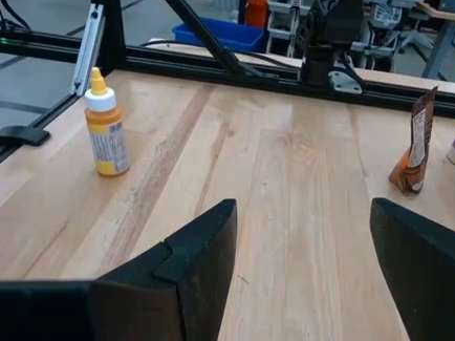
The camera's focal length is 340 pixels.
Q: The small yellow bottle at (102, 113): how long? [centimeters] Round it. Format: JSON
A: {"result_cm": 12}
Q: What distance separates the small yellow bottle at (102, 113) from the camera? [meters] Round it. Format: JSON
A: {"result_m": 0.33}
